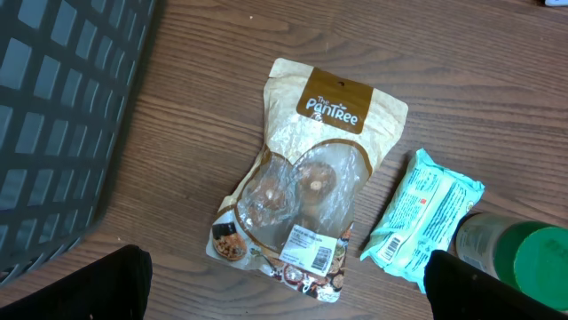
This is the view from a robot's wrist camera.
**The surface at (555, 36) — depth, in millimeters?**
Approx. 319 mm.

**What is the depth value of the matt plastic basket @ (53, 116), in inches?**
Approx. 7.4 in.

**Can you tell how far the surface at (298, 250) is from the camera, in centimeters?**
Approx. 27.7 cm.

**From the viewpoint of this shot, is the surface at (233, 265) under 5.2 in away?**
No.

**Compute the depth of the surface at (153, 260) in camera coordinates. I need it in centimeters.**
Approx. 31.3 cm.

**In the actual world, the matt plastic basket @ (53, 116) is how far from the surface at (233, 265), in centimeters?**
Approx. 19.5 cm.

